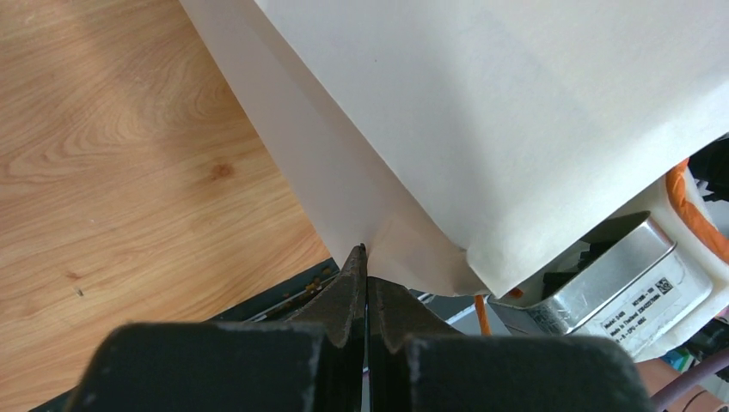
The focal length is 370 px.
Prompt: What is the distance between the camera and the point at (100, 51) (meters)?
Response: 0.229 m

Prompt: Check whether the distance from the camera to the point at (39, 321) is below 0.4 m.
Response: Yes

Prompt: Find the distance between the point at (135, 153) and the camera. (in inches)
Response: 10.1 in

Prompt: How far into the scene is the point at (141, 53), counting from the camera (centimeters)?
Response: 23.7 cm

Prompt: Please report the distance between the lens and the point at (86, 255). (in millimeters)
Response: 268 mm

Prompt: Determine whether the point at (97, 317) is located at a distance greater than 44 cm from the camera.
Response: No

